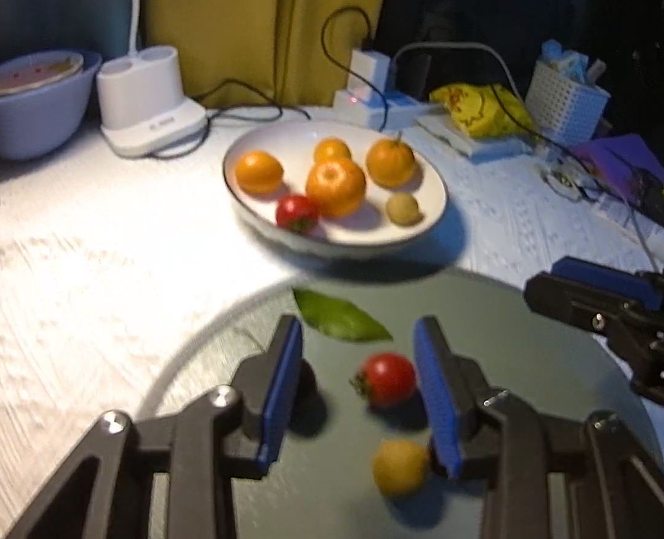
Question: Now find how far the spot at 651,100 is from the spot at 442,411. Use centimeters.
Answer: Best guess: 114.4 cm.

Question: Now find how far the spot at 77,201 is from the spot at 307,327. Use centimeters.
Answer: Best guess: 21.3 cm.

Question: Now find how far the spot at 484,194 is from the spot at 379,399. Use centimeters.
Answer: Best guess: 26.0 cm.

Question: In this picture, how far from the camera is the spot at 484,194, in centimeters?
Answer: 34.7 cm from the camera.

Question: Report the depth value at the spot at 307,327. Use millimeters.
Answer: I'd estimate 209 mm.

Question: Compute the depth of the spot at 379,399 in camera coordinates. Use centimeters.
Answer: Approximately 16.7 cm.

